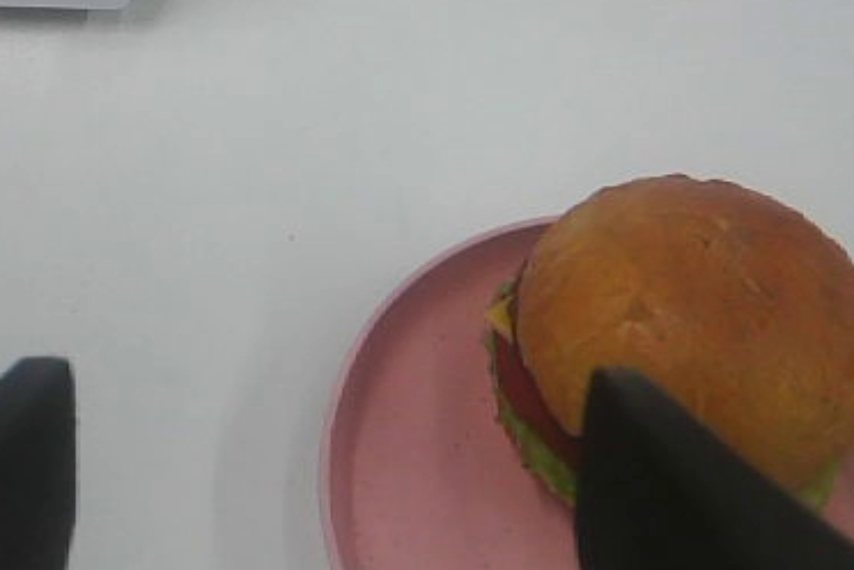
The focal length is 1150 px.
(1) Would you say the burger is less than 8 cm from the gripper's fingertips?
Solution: nope
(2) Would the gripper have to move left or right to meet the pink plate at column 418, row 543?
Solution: right
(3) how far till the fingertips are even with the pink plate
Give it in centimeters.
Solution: around 17.4 cm
